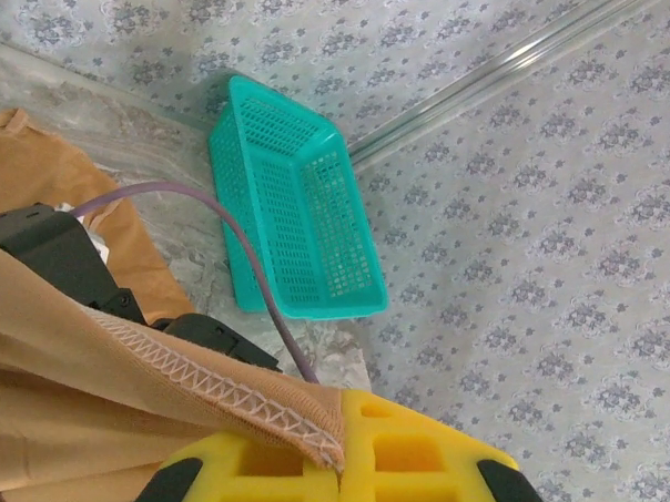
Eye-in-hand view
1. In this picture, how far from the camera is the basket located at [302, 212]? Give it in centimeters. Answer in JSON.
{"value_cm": 79.0}
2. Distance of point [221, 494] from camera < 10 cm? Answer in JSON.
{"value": true}
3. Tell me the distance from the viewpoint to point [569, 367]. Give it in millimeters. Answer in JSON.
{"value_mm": 638}
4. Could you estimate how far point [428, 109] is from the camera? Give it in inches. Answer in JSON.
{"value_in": 31.2}
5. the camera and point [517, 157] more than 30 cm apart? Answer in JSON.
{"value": true}
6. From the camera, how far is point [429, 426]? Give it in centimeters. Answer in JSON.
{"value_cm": 7.3}
